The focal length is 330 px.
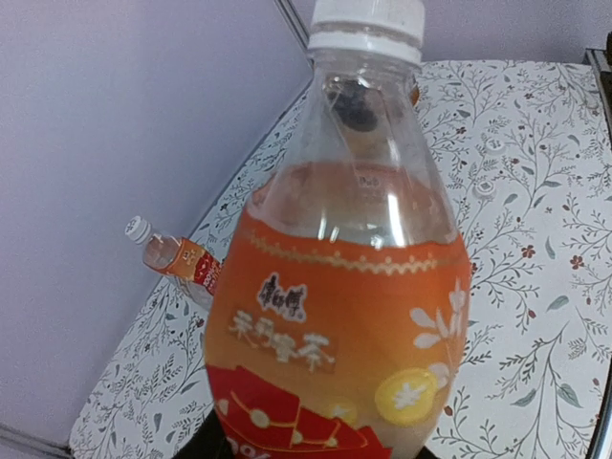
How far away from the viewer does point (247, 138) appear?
2.478ft

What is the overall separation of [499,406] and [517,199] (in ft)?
0.849

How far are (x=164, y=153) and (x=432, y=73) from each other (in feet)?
1.947

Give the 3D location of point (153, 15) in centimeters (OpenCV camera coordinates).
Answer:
(-30.0, -42.0, 51.4)

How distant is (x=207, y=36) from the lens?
620mm

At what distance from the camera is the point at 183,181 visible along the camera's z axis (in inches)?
25.29

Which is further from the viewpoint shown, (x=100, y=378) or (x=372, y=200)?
(x=100, y=378)

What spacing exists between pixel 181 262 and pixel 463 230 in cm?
34.9

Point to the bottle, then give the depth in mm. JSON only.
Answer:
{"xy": [334, 316], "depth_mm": 53}

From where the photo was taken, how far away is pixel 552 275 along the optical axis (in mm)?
286

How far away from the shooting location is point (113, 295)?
550 millimetres

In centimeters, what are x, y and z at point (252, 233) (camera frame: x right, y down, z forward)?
(-1.0, 0.2, 6.4)

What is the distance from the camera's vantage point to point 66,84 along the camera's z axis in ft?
1.390

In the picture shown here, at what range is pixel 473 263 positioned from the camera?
34.5 cm

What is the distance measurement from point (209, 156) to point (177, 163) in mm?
82

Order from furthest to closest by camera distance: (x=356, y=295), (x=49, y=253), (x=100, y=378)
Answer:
1. (x=100, y=378)
2. (x=49, y=253)
3. (x=356, y=295)

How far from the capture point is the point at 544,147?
0.384 metres

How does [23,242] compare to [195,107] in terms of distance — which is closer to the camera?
[23,242]
